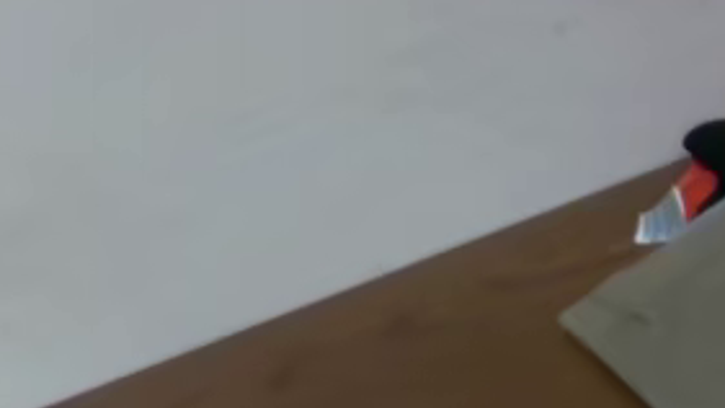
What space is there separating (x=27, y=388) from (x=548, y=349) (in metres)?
0.383

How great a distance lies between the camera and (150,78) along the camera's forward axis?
1.846 feet

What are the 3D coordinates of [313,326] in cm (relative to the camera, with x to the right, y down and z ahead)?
(-3.8, 9.1, 62.0)

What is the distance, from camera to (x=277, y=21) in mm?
573

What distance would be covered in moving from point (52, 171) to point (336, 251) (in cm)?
21.5

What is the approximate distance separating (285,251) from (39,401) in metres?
0.227

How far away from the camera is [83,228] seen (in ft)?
1.908

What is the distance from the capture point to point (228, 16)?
0.564 m

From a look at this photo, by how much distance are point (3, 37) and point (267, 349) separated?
0.929 ft

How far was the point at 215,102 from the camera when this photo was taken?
57.8 centimetres

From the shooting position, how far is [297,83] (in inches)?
23.19

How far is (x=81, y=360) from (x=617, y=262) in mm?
387

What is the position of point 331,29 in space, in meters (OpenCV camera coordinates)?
(-0.024, -0.116, 0.585)

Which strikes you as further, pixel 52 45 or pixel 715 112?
pixel 715 112

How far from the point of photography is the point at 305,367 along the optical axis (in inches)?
22.48

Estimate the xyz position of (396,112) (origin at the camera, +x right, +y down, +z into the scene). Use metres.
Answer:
(0.020, -0.063, 0.613)

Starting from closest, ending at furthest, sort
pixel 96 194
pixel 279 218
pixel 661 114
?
pixel 96 194, pixel 279 218, pixel 661 114

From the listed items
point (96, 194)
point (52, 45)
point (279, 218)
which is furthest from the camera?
point (279, 218)

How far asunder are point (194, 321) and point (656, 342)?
319 mm

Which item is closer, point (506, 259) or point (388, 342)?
point (388, 342)

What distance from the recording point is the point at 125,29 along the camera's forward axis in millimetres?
550

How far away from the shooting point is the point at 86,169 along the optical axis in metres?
0.570
